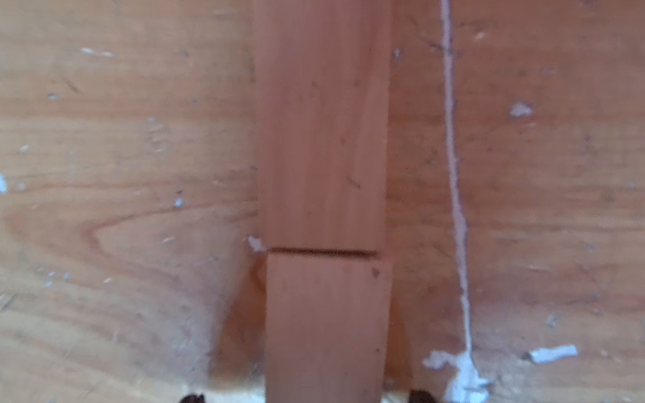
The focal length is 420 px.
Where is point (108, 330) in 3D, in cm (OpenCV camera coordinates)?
(-5.5, 3.0, 10.6)

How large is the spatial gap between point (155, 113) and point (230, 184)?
0.073ft

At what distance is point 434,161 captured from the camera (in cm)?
9.0

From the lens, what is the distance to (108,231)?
99 millimetres

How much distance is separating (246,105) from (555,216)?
0.233ft

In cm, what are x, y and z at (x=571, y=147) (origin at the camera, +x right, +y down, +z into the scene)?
(5.2, -1.1, 8.8)

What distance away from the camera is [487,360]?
101 millimetres

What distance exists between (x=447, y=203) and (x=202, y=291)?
0.200 feet

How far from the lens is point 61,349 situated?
108 mm

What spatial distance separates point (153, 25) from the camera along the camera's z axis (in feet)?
0.29

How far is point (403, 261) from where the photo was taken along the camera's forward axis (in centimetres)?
9.6

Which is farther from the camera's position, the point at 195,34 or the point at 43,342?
the point at 43,342

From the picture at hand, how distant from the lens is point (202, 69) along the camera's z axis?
0.291 feet

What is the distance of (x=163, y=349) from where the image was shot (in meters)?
0.11

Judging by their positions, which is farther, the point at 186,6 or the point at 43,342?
the point at 43,342

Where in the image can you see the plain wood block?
(325,365)

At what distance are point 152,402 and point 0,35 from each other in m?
0.09
